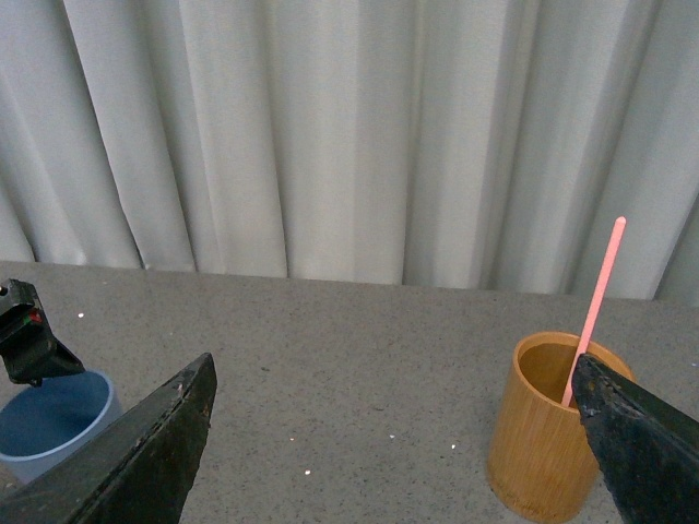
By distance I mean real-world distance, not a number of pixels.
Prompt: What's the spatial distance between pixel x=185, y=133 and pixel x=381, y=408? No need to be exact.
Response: Around 425 mm.

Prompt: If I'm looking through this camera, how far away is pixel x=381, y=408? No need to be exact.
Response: Around 439 mm.

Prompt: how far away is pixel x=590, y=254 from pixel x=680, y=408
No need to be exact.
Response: Around 254 mm.

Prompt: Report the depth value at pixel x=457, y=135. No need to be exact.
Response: Around 529 mm.

